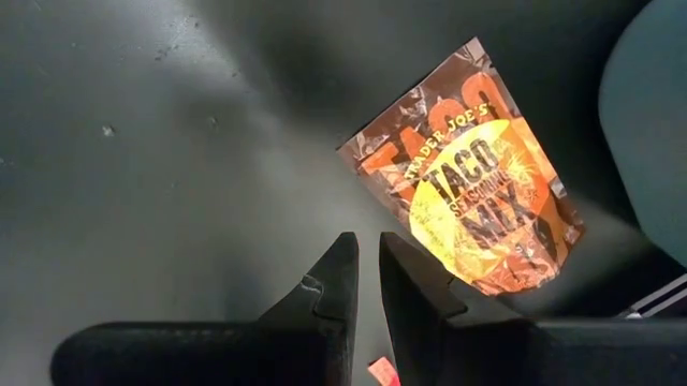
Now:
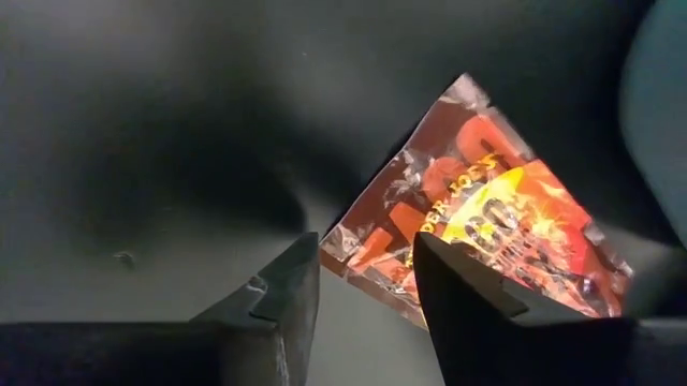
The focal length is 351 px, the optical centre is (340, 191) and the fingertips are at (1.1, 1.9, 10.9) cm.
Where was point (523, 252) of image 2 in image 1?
[496, 187]
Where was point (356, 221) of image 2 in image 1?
[374, 133]
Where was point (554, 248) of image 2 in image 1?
[521, 189]
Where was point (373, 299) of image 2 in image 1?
[375, 196]
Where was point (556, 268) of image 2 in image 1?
[519, 205]
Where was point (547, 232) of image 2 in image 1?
[519, 175]
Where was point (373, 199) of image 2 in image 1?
[390, 120]
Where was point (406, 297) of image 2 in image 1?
[399, 200]
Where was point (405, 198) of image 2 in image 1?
[413, 124]
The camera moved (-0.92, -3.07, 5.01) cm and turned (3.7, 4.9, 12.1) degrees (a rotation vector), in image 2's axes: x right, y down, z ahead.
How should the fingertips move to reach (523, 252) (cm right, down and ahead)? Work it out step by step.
Same point in image 1: (496, 187)
Lens distortion: small
With the camera's turn undone = (496, 187) rotated by (-3.7, -4.9, -12.1) degrees = (460, 181)
Shift in y = 181 - 252 = -71 px
Pixels from centre = 181 - 191 = -10 px
Depth = (focal length × move down - pixels from centre × move ahead) / shift = (351 × (-3.07) - (-10) × 5.01) / (-71) = (-1077.57 - (-50.1)) / (-71) = -1027.47 / (-71) = 14.5 cm
Right of the camera = (x - centre x) × depth / focal length = (523 - 340) × 14.5 / 351 = 7.6 cm
Down from the camera = (y - centre y) × depth / focal length = (252 - 191) × 14.5 / 351 = 2.5 cm
From the fingertips = (right, down, depth) - fingertips = (7.6, 2.5, 14.5) - (1.1, 1.9, 10.9) = (6.5, 0.6, 3.6) cm
Would closing now pinch that exact spot? no
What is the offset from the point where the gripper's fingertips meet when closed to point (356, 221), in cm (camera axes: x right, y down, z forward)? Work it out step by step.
Same point in image 1: (374, 133)
Lens distortion: small
With the camera's turn undone = (374, 133) rotated by (-3.7, -4.9, -12.1) degrees = (334, 153)
Shift in y = 153 - 221 = -68 px
Pixels from centre = 153 - 191 = -38 px
Depth = (focal length × move down - pixels from centre × move ahead) / shift = (351 × (-3.07) - (-38) × 5.01) / (-68) = (-1077.57 - (-190.38)) / (-68) = -887.19 / (-68) = 13.0 cm
Right of the camera = (x - centre x) × depth / focal length = (356 - 340) × 13.0 / 351 = 0.6 cm
Down from the camera = (y - centre y) × depth / focal length = (221 - 191) × 13.0 / 351 = 1.1 cm
From the fingertips = (right, down, depth) - fingertips = (0.6, 1.1, 13.0) - (1.1, 1.9, 10.9) = (-0.5, -0.8, 2.1) cm
Would closing now pinch that exact spot? no
